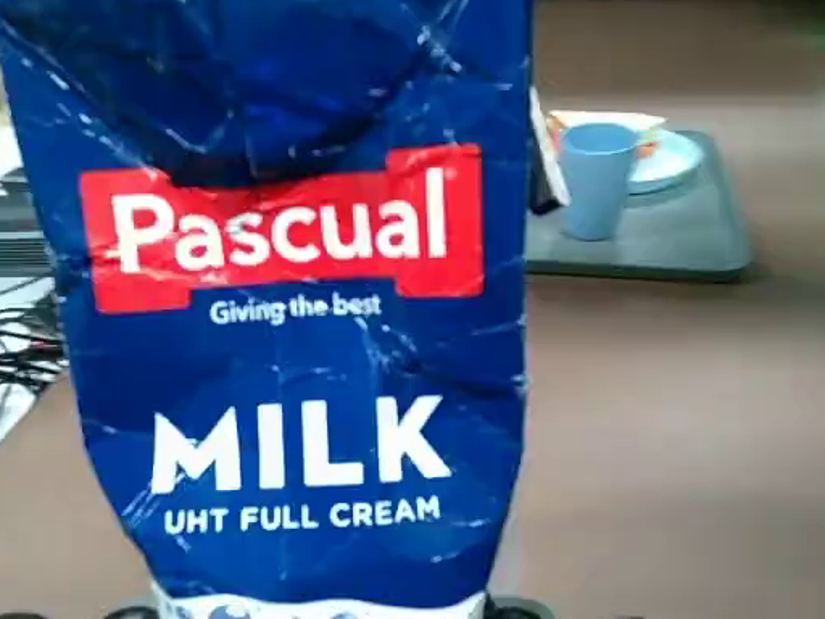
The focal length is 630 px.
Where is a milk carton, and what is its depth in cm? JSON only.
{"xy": [265, 350], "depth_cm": 8.2}
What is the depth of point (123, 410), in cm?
8.2
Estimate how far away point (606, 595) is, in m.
0.384
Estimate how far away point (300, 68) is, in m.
0.073
